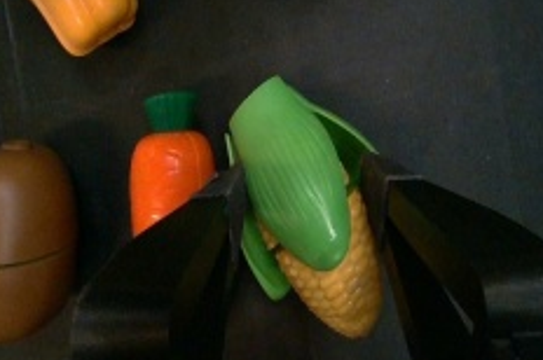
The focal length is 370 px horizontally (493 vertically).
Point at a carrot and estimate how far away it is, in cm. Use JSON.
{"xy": [172, 164], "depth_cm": 13.4}
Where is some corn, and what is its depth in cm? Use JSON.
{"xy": [349, 298], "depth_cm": 12.9}
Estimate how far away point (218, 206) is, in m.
0.110
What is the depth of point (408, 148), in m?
0.170
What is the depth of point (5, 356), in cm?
17.0
